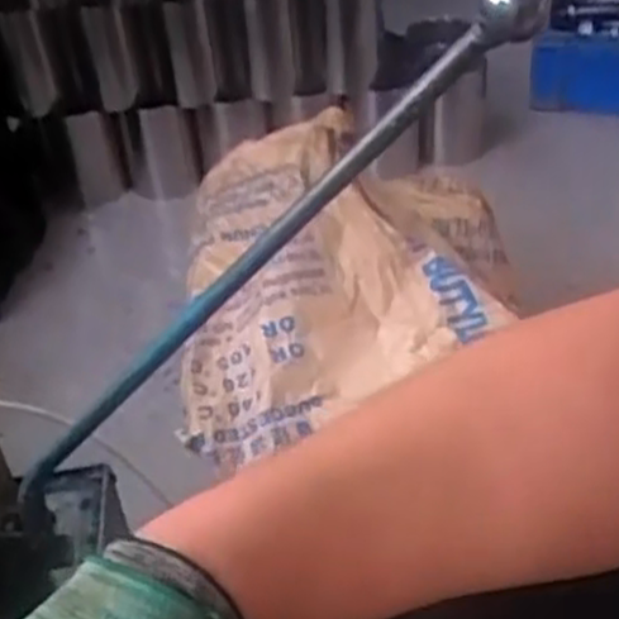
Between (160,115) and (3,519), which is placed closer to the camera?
(3,519)

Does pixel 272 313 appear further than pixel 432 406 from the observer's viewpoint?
Yes

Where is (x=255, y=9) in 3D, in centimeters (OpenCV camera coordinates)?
(-8.2, -45.7, 154.4)

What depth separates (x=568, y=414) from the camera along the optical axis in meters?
0.364

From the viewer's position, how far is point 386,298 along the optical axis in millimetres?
977

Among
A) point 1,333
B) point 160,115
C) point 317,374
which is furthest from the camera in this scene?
point 160,115

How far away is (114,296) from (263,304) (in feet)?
2.136

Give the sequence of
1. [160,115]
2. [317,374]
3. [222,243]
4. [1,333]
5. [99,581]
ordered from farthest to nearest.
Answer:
[160,115]
[1,333]
[222,243]
[317,374]
[99,581]

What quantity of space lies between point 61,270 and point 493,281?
742mm

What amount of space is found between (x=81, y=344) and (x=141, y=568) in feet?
3.840

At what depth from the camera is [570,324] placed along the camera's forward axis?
1.291 ft

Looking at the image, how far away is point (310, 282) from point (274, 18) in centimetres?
77.2

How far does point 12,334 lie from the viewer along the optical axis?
1404 millimetres

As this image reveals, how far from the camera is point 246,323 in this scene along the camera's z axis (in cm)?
95.5

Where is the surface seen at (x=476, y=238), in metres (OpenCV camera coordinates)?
(0.180, -0.076, 1.061)

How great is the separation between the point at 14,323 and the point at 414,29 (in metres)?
0.907

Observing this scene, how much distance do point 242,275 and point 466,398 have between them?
165 mm

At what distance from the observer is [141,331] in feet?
4.767

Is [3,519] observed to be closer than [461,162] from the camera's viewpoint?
Yes

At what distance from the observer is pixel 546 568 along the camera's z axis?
1.237ft

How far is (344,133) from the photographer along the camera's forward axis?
1097 millimetres

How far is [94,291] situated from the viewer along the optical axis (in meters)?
1.538

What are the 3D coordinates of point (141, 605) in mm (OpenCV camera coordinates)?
(-49, 87, 288)
